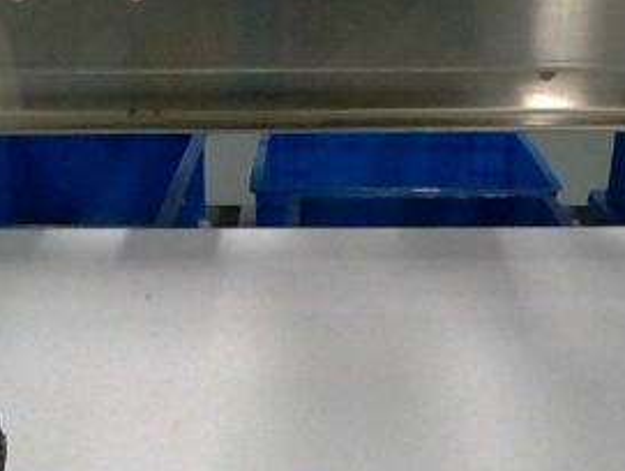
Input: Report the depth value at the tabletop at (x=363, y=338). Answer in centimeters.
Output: 46.3 centimeters.
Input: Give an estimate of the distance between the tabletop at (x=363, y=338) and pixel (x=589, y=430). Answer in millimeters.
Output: 116 millimeters.
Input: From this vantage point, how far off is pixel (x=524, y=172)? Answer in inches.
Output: 57.0 inches.
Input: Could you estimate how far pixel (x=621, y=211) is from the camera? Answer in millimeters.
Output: 1094 millimeters.
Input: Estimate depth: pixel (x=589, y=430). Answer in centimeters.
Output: 40.6 centimeters.
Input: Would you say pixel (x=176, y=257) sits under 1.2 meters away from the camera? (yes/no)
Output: Yes.
